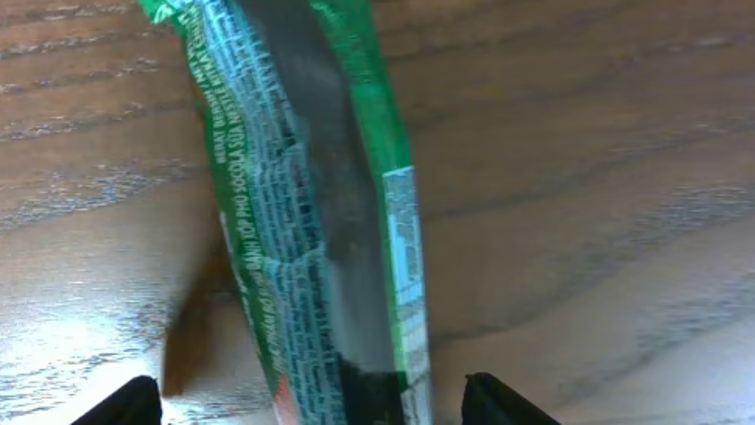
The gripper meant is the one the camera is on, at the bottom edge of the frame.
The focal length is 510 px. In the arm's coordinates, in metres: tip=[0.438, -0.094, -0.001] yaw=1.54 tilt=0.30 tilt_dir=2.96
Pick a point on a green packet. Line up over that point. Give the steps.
Green packet: pixel (307, 147)
Where the gripper would land: (304, 416)
Gap right in the image ~ -0.001 m
Gap up in the image ~ 0.049 m
Image right, in the arm's axes = (cos(yaw), sin(yaw)) = (cos(1.54), sin(1.54)) = (0.031, 1.000)
Image up, in the arm's axes = (-sin(yaw), cos(yaw)) = (-1.000, 0.031)
Move = gap right * image right + gap up * image up = -0.001 * (0.031, 1.000) + 0.049 * (-1.000, 0.031) = (-0.049, 0.001) m
Target = tip + move = (0.438, -0.094) + (-0.049, 0.001) = (0.389, -0.093) m
Length of the move = sqrt((-0.049)**2 + 0.001**2) = 0.049 m
Lined up to begin with (within 0.02 m)? 0.049 >= 0.02, so no
